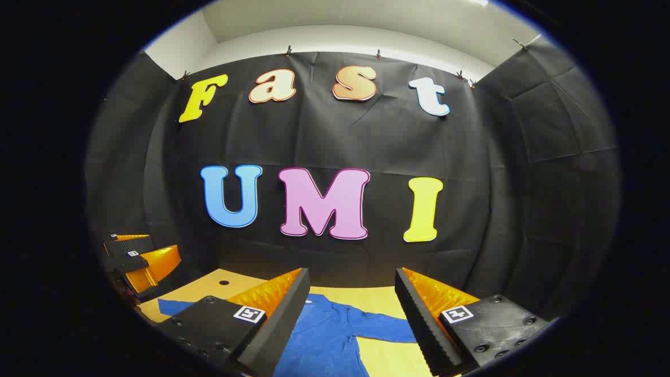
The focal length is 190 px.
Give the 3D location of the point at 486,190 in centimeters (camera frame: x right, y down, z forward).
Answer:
(73.8, 0.9, 67.0)

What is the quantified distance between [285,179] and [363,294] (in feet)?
2.141

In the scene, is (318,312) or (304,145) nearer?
(318,312)

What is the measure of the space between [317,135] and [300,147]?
0.087m

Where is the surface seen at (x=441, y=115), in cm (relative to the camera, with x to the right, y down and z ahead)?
(48.7, -38.6, 68.2)

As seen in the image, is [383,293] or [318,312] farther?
[383,293]

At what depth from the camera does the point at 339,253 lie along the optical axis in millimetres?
725

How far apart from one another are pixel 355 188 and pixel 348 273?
17.23 inches

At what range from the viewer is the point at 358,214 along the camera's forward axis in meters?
0.700

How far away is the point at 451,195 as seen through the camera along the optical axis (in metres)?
0.682

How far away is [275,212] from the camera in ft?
2.390

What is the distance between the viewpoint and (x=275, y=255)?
74.4cm

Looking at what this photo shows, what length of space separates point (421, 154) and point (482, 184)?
14.74 inches

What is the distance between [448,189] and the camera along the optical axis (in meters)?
0.682

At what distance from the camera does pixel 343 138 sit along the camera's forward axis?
2.269 feet

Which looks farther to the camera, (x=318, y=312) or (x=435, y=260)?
(x=435, y=260)

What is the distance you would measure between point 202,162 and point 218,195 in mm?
197

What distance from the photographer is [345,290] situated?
2.335 feet

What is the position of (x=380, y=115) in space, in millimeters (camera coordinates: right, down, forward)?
(187, -346, 687)

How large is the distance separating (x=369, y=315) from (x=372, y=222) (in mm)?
418

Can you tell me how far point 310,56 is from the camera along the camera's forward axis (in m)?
0.684
